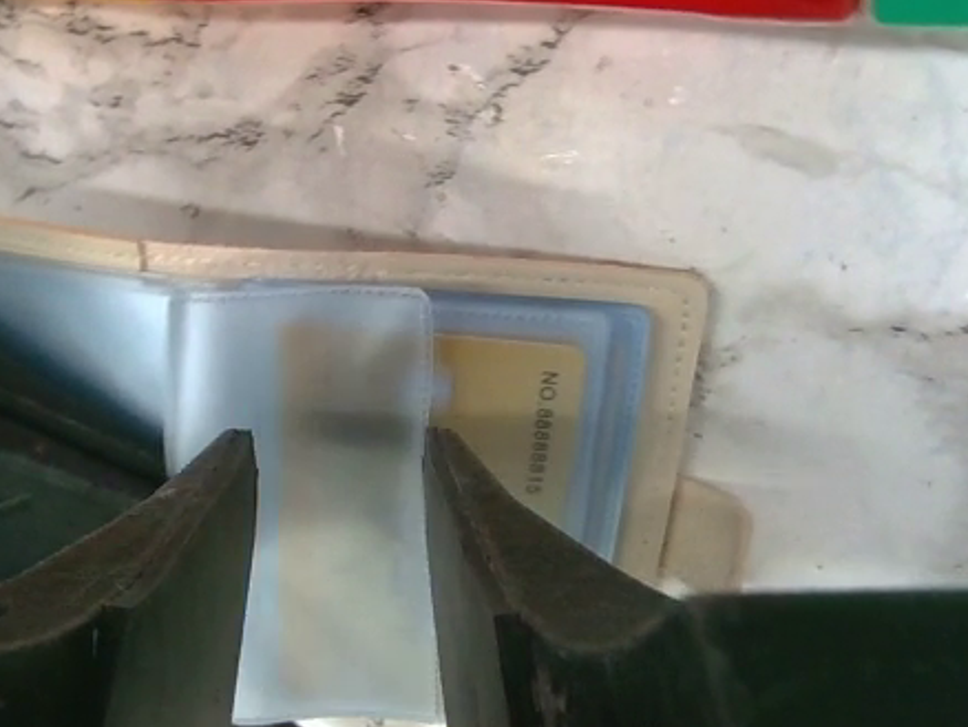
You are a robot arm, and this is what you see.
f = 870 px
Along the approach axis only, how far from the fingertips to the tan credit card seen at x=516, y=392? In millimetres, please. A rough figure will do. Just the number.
17
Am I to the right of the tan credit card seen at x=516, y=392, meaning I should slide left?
no
